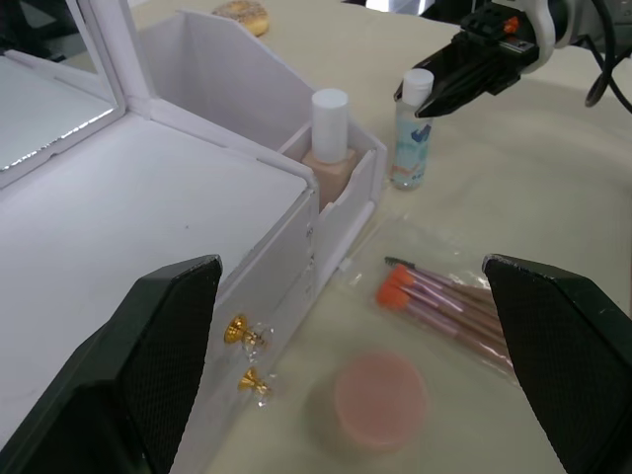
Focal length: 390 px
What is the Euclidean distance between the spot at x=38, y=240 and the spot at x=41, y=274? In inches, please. 0.8
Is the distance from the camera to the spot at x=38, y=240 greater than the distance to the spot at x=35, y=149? no
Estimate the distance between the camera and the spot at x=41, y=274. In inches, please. 6.2
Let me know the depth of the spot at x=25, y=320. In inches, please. 5.6
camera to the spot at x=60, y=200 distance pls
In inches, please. 7.3
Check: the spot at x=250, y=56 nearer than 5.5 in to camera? no
